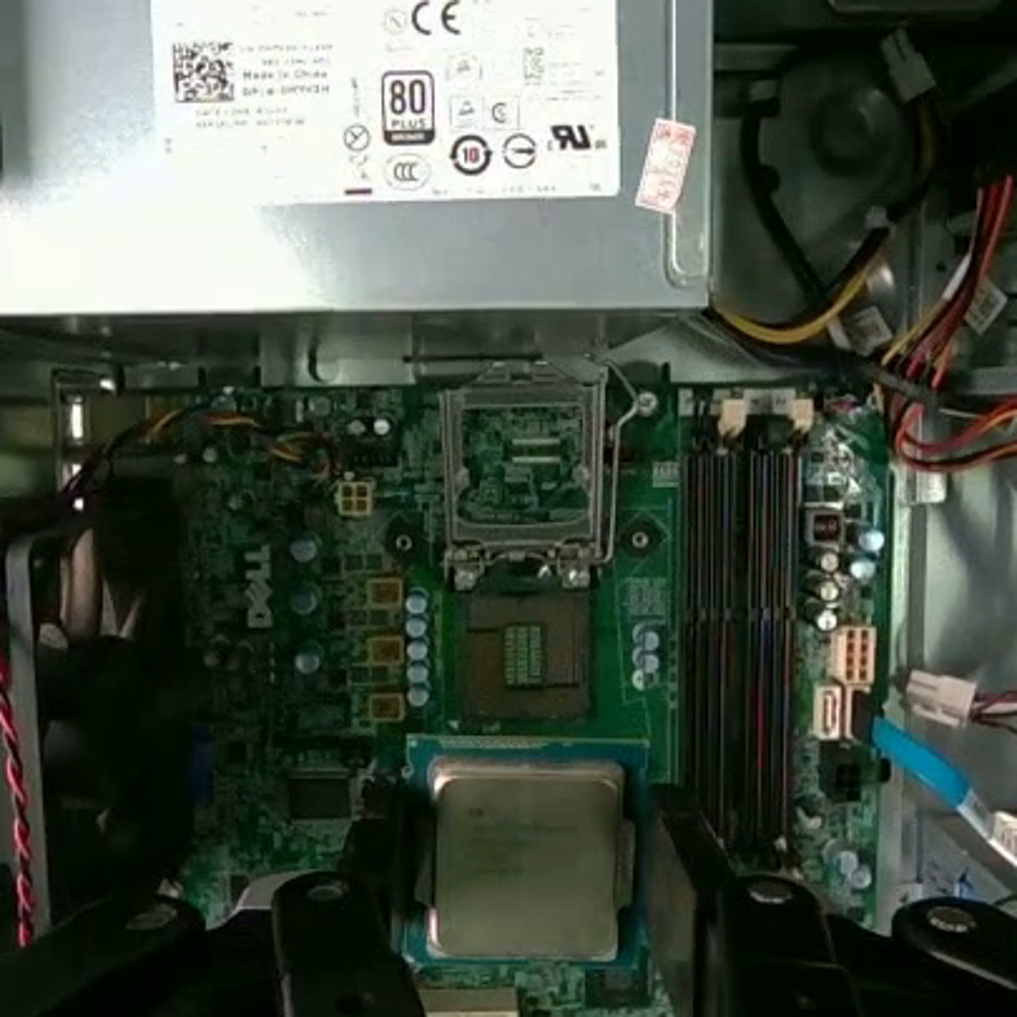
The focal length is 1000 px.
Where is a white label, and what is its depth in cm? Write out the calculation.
Pixel: (440, 71)
Edge pixels: (157, 77), (617, 66)
Span in pixels = √((617 − 157)² + (77 − 66)²) = 460 px
Physical span ≈ 7.7 cm
Depth = focal length × physical span / span in pixels = 1000 × 7.7 / 460 = 16.7 cm
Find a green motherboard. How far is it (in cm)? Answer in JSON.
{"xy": [463, 606], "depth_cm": 31.8}
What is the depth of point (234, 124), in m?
0.167
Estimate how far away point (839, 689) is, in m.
0.315
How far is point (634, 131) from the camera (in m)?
0.168
